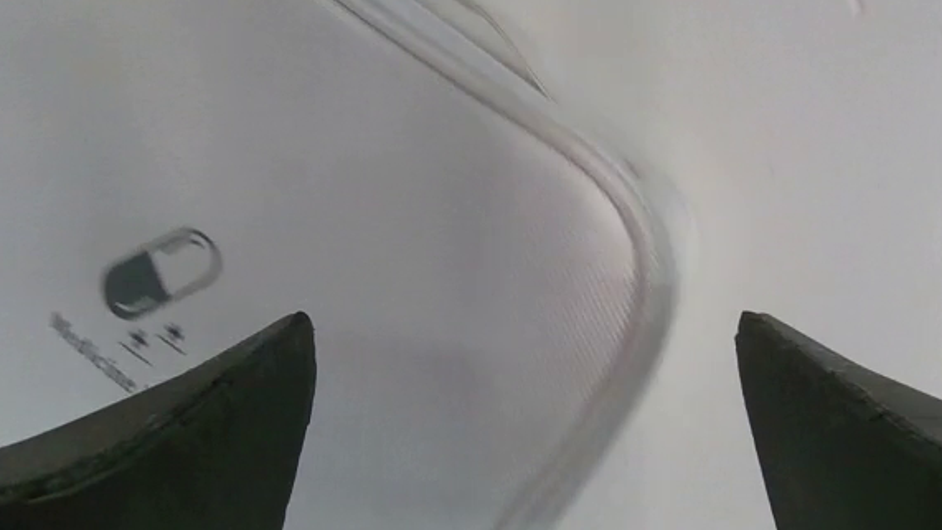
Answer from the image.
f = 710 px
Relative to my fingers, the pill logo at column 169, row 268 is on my left.
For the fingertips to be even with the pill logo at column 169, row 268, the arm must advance 0.049 meters.
